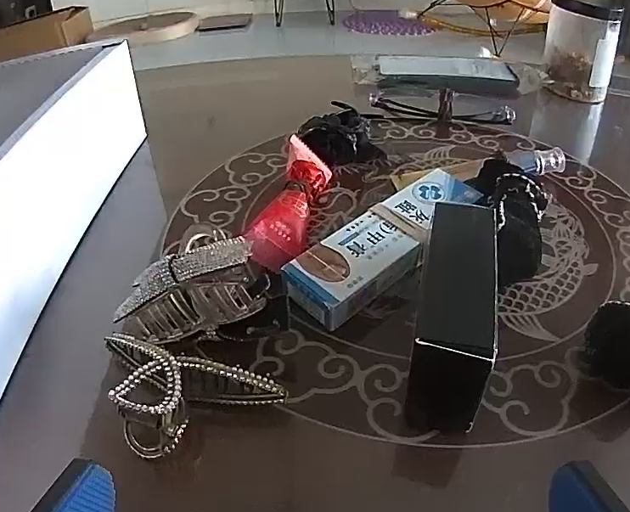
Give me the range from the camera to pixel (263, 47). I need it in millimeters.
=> 2250mm
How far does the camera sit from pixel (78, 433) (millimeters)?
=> 242mm
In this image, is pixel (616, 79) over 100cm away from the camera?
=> No
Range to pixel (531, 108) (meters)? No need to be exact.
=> 0.51m
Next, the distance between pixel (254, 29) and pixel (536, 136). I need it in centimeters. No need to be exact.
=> 233cm
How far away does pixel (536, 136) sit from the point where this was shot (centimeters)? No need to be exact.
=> 46cm
